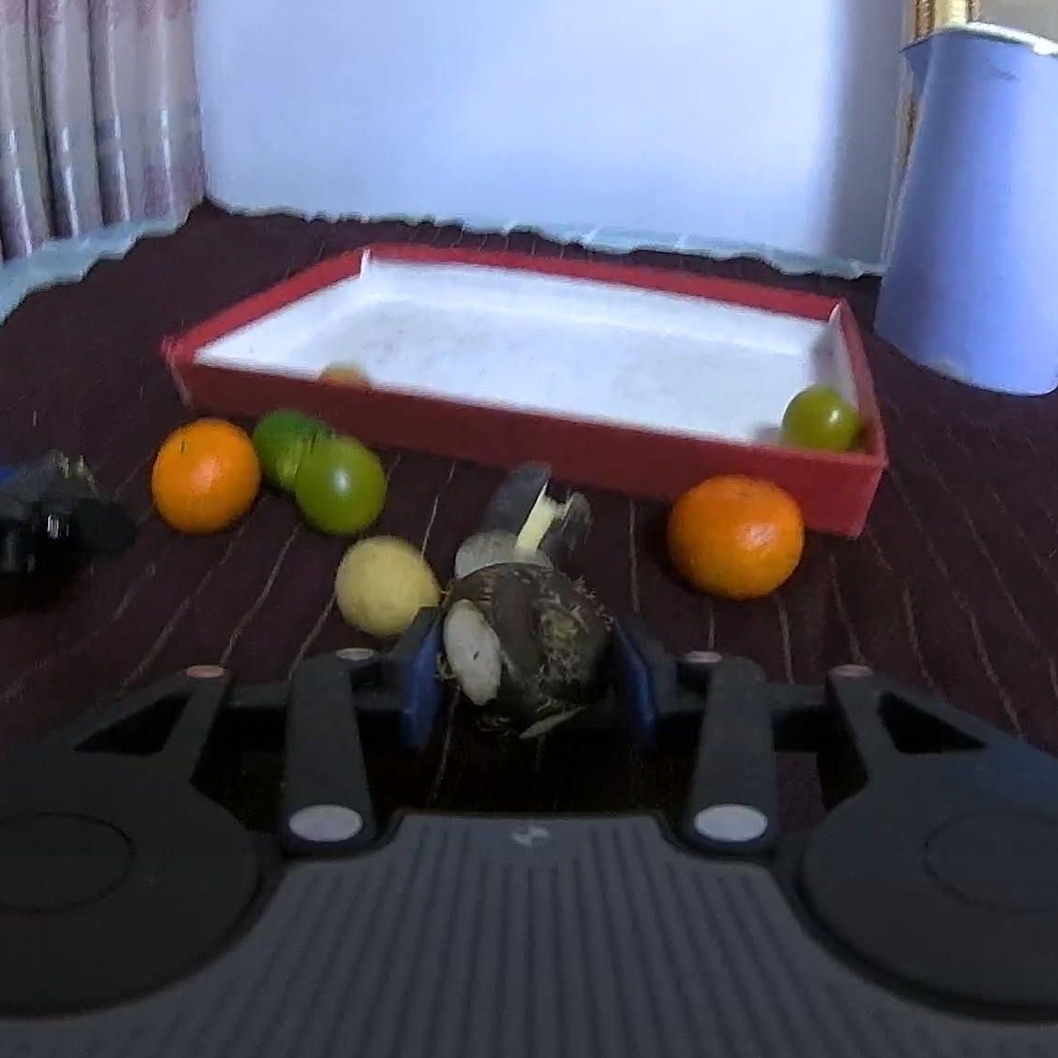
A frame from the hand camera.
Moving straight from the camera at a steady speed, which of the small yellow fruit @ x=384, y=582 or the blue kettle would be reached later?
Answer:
The blue kettle.
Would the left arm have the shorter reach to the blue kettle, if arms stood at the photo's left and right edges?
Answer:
No.
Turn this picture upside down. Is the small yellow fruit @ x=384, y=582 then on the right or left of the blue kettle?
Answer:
Right.
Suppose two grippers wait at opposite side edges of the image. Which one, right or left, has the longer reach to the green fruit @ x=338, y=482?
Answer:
Right.
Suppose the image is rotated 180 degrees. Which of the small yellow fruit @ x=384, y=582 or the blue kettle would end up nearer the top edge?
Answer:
The small yellow fruit.
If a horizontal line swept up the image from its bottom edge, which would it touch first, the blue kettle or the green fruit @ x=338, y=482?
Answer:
The green fruit.
